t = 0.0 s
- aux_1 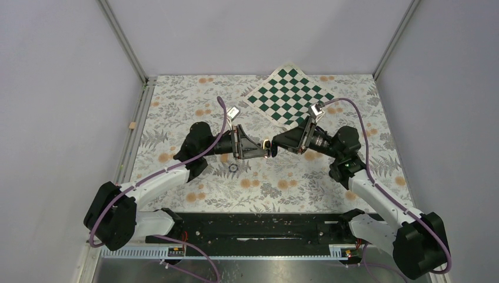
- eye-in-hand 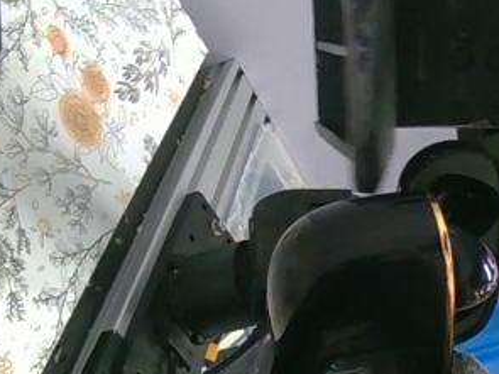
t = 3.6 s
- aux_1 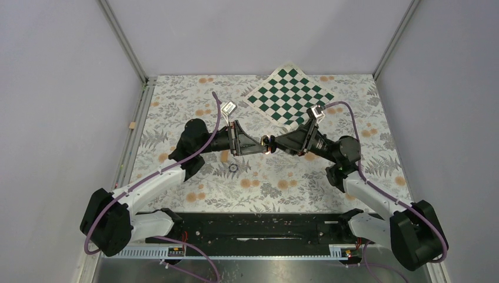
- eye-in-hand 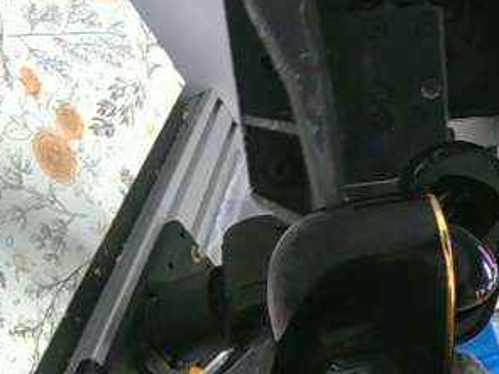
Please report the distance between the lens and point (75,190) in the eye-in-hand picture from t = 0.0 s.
That's 50.6 centimetres.

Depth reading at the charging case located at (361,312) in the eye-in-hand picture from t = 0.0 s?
Somewhere near 12.0 centimetres.

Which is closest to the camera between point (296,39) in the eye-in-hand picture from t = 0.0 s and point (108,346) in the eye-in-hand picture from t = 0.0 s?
Point (108,346) in the eye-in-hand picture from t = 0.0 s is closer.

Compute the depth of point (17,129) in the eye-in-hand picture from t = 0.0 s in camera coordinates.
Maybe 47.7 centimetres.

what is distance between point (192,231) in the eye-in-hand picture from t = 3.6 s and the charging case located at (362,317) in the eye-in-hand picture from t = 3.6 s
It's about 55.0 centimetres.

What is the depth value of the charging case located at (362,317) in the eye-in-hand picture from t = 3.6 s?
Around 12.2 centimetres.

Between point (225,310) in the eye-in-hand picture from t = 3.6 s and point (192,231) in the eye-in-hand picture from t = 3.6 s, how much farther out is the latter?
15.9 centimetres farther.

